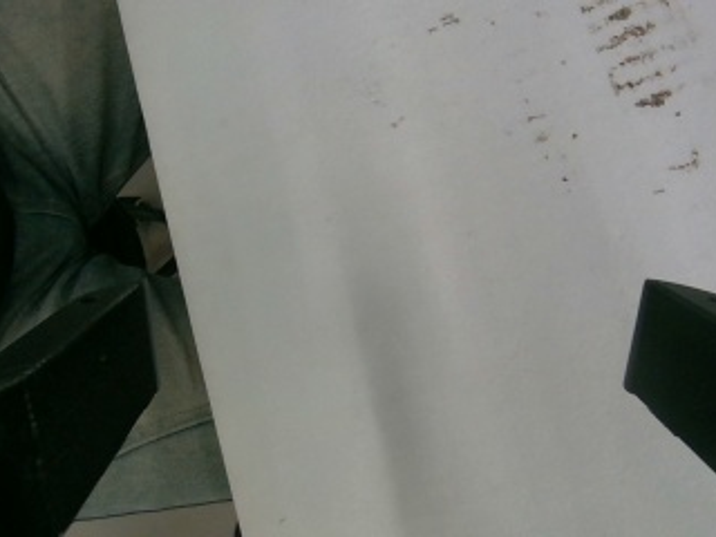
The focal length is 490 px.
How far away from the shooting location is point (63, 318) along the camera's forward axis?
77 millimetres

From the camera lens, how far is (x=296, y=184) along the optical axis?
235 millimetres

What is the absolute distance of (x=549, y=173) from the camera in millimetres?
227

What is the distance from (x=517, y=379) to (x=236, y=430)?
12.9 centimetres

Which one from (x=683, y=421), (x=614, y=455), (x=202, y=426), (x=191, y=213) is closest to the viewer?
(x=683, y=421)

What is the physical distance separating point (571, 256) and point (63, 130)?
40.1 cm

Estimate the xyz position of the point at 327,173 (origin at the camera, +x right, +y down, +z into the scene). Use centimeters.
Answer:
(-1.5, -4.6, 23.4)

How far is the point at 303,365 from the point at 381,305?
1.79 inches

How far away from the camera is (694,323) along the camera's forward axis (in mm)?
82

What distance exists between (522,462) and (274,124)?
194 millimetres

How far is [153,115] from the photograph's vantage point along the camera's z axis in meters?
0.24

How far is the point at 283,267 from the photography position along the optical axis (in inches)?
9.05

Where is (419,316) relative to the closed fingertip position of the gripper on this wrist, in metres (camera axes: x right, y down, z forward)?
(0.022, 0.015, 0.110)

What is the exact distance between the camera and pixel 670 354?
0.09m

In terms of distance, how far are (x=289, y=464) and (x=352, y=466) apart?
0.03 metres

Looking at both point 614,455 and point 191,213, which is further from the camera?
point 191,213

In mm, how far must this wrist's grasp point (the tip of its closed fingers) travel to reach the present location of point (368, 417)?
121

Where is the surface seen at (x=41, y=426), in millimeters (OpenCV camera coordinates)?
(-42, 21, 63)

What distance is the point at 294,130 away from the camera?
23.9 centimetres

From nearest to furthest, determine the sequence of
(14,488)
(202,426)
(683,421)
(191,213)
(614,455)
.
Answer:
1. (14,488)
2. (683,421)
3. (614,455)
4. (191,213)
5. (202,426)

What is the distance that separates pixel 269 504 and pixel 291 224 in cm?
12.8

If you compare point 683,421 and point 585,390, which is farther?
point 585,390

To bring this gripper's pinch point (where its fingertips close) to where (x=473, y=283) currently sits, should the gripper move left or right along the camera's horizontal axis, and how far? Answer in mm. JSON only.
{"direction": "right", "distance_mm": 47}

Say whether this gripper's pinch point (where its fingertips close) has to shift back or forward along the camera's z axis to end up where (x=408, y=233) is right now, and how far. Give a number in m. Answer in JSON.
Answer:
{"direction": "forward", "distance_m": 0.115}

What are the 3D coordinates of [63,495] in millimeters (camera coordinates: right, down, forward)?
(-42, 32, 67)

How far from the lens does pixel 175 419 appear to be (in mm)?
327

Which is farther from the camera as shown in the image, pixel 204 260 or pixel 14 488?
pixel 204 260
